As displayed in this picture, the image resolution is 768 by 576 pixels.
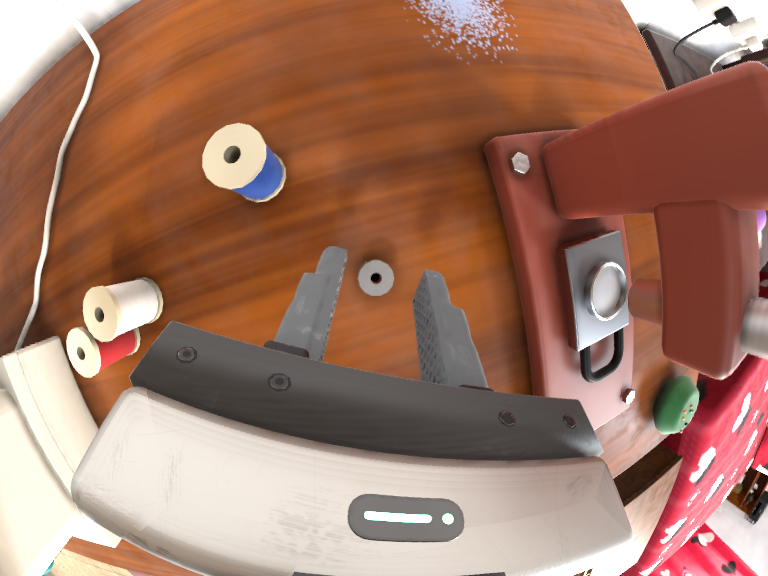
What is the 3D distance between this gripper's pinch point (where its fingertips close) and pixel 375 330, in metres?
0.051

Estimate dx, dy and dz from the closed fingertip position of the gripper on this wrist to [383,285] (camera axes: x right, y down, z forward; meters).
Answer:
(0.001, 0.004, 0.024)

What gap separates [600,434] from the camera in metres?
0.230

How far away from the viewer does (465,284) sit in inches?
7.63

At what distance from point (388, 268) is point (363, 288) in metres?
0.018

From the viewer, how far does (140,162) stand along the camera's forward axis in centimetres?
15.9

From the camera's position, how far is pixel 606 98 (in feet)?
0.614

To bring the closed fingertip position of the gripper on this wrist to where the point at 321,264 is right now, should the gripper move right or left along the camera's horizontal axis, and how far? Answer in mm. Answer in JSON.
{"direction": "left", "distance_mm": 25}

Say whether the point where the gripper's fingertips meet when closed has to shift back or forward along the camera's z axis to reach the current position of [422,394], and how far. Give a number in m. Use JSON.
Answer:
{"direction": "back", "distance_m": 0.088}

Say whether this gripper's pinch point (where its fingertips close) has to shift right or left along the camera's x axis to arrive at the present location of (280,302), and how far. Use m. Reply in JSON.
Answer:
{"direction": "left", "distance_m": 0.062}

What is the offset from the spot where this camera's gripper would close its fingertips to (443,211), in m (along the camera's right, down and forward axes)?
(0.038, -0.042, 0.034)

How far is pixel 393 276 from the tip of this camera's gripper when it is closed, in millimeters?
25

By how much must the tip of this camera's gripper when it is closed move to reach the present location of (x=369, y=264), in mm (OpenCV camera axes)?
(-7, -7, 22)

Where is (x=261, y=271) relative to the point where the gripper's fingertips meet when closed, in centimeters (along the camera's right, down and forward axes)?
(-7.3, -0.4, 2.7)

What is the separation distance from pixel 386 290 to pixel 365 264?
0.062 feet

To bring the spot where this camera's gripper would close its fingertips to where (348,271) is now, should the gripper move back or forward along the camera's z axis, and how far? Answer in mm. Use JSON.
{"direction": "forward", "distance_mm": 33}

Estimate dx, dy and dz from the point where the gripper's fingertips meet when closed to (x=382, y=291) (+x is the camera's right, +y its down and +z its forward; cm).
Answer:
(0.1, 0.8, 2.4)

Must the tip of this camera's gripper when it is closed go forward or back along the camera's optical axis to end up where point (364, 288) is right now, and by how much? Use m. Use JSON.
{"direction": "forward", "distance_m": 0.023}

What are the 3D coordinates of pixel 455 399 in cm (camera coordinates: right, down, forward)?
(1.6, 2.5, 6.5)
